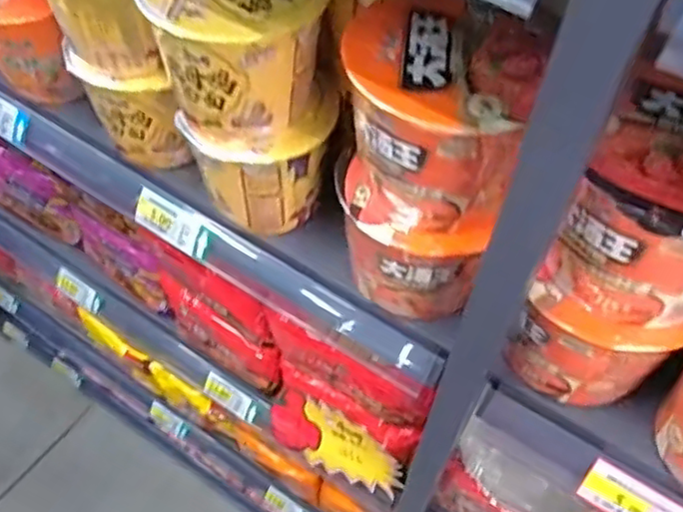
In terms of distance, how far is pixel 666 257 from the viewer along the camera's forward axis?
37.4 cm

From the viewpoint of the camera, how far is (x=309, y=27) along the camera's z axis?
1.569 ft

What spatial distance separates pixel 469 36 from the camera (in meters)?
0.44

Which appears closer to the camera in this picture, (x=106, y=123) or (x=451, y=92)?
(x=451, y=92)

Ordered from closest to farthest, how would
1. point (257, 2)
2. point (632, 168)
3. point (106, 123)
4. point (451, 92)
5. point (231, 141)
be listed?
point (632, 168)
point (451, 92)
point (257, 2)
point (231, 141)
point (106, 123)

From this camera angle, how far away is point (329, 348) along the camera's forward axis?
0.69 meters

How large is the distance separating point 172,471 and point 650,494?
132.3 cm

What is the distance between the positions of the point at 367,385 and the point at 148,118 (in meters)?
0.34

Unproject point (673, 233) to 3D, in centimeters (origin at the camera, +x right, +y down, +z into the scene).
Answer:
(17.5, -1.1, 35.8)

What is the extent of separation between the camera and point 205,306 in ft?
2.81

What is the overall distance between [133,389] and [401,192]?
3.992ft

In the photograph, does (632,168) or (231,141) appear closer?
(632,168)

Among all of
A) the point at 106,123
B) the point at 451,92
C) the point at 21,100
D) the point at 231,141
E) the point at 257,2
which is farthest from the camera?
the point at 21,100

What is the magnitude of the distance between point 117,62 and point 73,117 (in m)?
0.18

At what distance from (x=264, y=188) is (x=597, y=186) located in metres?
0.28

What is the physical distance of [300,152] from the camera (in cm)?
54.2

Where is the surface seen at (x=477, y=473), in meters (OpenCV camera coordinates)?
(0.133, 0.213, 0.626)

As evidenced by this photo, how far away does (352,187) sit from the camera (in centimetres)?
50.8

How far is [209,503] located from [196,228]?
1.11 meters

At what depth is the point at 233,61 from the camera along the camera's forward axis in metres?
0.47

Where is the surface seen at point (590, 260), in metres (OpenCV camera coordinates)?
(0.152, 0.005, 0.410)

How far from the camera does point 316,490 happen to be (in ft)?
3.51
